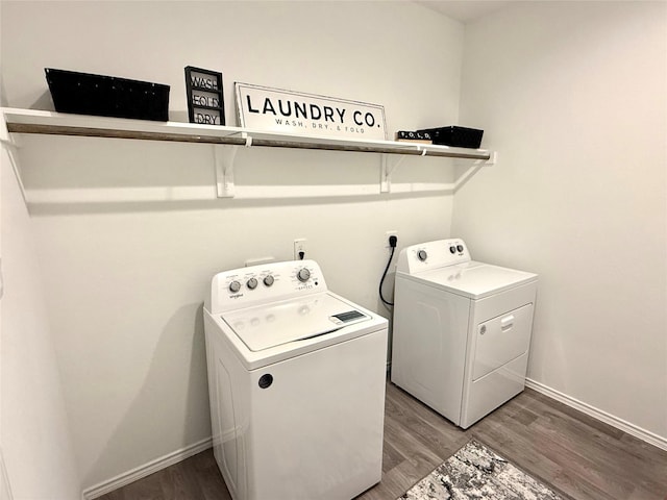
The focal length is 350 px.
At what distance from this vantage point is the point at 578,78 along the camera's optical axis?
1.93 meters

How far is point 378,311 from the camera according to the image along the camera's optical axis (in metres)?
2.39

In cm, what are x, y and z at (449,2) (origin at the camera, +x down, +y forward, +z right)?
(-152, 214, 71)

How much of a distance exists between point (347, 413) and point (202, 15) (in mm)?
1766

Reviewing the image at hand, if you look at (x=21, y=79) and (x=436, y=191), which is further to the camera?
(x=436, y=191)

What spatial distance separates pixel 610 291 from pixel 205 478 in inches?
90.7

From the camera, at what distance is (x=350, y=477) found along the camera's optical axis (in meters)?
1.49

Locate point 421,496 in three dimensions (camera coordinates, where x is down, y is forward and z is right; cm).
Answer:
(109, 155, 39)

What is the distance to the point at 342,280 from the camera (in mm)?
2148

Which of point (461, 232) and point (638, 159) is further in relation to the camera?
point (461, 232)

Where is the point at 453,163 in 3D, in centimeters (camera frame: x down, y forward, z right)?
(-65, 260, 89)

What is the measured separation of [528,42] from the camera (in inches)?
83.2

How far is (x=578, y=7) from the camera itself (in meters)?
1.88

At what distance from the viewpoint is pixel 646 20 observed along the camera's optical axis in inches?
65.8

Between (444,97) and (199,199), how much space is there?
1.83 meters

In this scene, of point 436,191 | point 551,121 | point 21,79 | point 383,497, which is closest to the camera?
point 21,79

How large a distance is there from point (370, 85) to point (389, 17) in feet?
1.38

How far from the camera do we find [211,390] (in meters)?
1.65

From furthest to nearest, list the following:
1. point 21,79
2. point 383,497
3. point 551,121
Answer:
point 551,121, point 383,497, point 21,79

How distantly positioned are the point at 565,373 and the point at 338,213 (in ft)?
5.64

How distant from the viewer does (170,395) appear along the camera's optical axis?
5.45 ft

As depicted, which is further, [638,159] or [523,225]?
[523,225]

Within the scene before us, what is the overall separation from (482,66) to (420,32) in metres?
0.50
